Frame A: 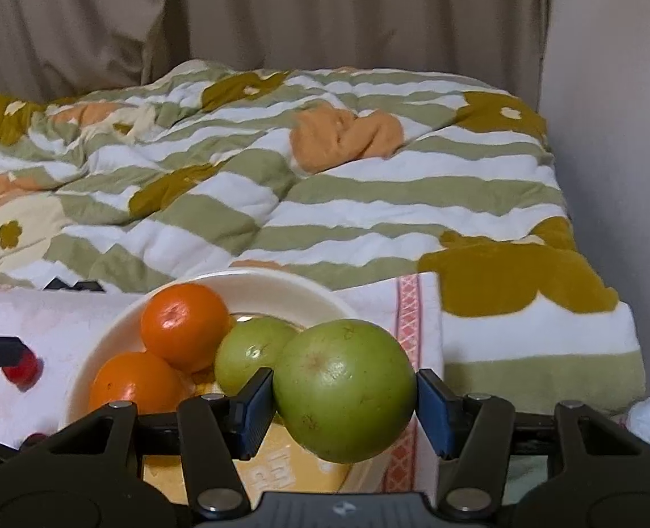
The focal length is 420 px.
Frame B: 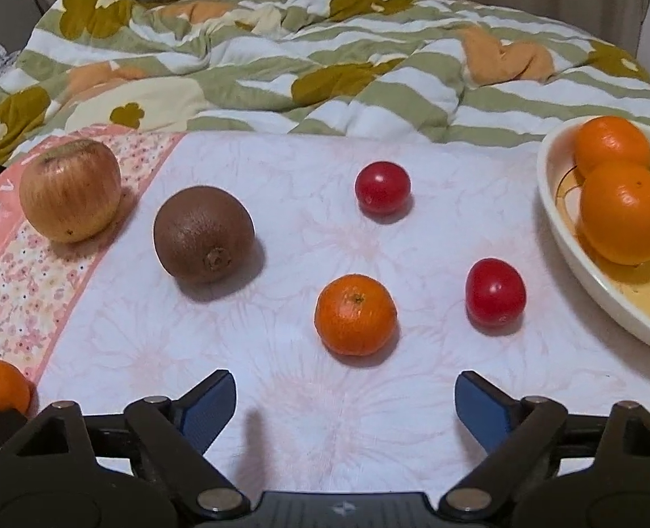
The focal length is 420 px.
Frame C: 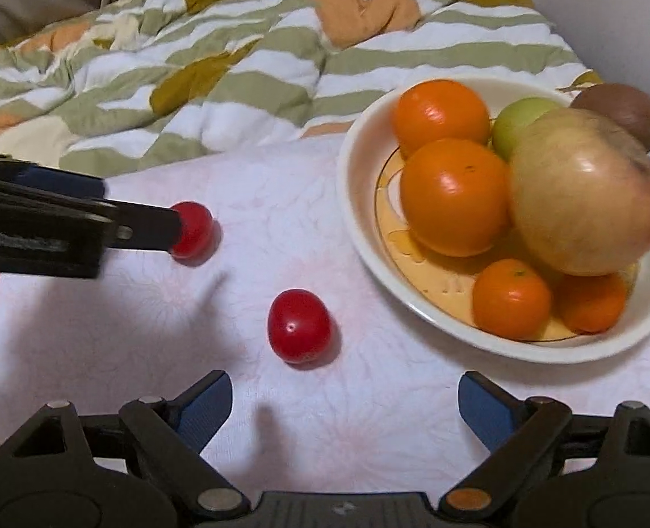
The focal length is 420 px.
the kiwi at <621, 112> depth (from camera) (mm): 183
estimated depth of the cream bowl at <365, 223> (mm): 205
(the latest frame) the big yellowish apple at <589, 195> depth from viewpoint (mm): 126
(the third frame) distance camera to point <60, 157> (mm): 595
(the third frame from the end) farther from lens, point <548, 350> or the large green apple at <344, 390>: point <548, 350>
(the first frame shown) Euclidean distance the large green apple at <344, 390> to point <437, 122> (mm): 805
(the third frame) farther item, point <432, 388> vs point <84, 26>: point <84, 26>
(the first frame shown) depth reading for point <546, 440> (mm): 81
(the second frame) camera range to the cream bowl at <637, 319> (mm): 149
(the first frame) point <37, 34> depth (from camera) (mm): 1057
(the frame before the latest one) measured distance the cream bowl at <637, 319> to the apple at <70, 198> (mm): 303
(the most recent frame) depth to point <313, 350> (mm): 182
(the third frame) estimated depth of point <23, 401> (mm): 192
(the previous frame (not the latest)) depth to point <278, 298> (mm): 214
